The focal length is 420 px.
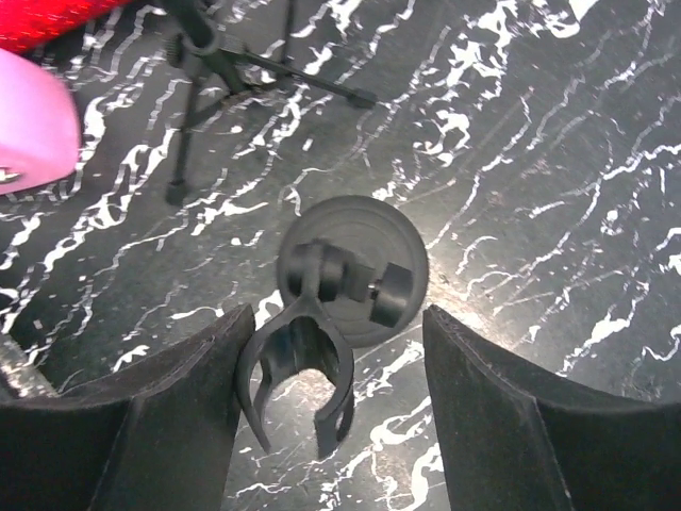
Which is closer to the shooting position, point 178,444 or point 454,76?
point 178,444

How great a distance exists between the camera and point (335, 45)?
0.332m

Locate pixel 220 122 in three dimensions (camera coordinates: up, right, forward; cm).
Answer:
(11.1, -9.8, 33.7)

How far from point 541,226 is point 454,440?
25.1 cm

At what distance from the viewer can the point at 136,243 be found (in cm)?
33.9

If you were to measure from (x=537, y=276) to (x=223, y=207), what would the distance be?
0.819ft

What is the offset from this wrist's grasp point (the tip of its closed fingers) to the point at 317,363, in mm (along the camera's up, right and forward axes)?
(-19, -7, 7)

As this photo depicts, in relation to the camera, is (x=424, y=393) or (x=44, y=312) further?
(x=44, y=312)

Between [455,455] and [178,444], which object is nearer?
[178,444]

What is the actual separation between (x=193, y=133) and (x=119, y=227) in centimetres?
9.8

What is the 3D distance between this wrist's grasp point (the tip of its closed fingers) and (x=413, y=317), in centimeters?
17.6

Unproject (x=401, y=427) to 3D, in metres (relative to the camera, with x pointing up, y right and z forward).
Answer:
(-0.128, 0.046, 0.318)

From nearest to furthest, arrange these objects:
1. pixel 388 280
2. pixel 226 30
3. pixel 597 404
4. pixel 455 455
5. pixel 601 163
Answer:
pixel 597 404 → pixel 455 455 → pixel 388 280 → pixel 601 163 → pixel 226 30

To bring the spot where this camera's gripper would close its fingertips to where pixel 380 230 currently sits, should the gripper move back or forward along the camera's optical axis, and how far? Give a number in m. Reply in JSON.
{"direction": "forward", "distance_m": 0.172}

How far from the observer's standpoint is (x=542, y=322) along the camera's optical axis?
31.3cm

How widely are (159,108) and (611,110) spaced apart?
1.172 ft

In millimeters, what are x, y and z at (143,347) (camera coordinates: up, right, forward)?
(-71, -160, 336)

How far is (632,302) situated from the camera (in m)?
0.308

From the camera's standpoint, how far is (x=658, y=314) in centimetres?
30.6

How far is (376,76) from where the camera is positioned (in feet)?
1.079

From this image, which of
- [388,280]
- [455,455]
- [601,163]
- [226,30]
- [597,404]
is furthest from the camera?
[226,30]

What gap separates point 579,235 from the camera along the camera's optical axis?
0.313 m

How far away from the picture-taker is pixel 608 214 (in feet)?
1.022

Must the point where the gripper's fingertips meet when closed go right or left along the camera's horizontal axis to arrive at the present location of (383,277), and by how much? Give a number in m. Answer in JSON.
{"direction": "right", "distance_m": 0.020}

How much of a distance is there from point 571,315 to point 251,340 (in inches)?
10.67

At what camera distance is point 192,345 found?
103mm
